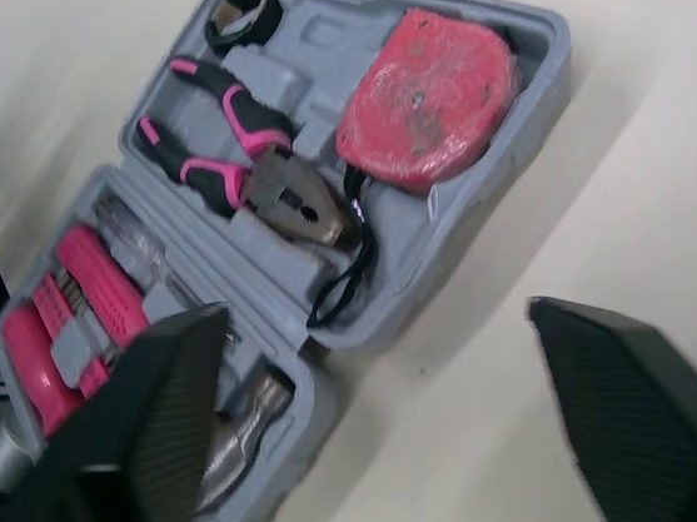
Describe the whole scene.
An open grey plastic case lies on a pale, plain surface, with pliers and a rounded pink-red tape measure in one half and pink-handled tools and a metal hammer head in the other. Two dark, ridged gripper fingers come into view at the lower left and the right, and the one on the left covers part of the case.
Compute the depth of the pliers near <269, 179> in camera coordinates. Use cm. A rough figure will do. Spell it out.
Twenty centimetres.
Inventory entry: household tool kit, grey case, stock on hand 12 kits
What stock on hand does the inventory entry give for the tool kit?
12 kits
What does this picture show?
An open grey tool case with pink and black tools sits on a pale surface, with dark gripper fingers reaching in from the edges.
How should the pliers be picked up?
By their padded handles
